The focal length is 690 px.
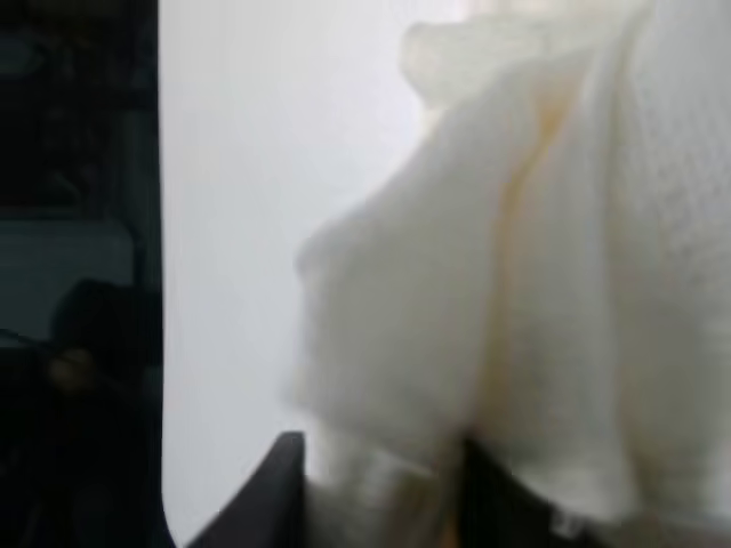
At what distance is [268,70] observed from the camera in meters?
0.33

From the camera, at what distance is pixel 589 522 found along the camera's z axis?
93 millimetres

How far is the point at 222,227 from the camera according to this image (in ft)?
1.28

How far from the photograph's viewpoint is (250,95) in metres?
0.35

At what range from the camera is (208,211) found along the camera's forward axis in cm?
41.0

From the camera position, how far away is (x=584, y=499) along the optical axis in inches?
3.76

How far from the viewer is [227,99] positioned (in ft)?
1.23

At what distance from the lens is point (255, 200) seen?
34.8 centimetres

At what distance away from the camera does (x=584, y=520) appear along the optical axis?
0.10 metres
